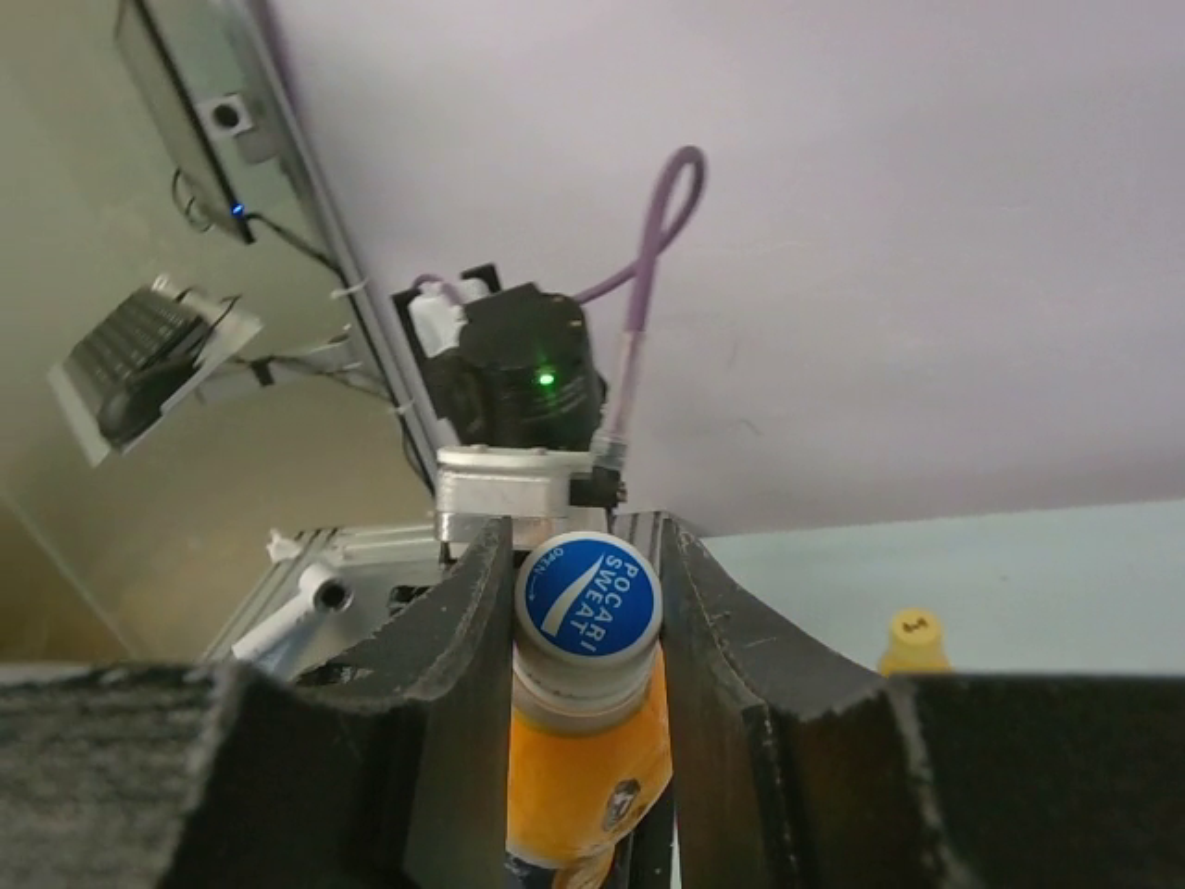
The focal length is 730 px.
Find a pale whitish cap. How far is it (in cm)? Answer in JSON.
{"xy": [586, 591], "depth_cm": 12.4}
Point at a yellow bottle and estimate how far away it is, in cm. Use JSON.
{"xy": [915, 630], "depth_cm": 44.1}
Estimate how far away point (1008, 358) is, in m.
0.775
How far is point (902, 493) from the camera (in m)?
0.888
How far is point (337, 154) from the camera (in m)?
0.770
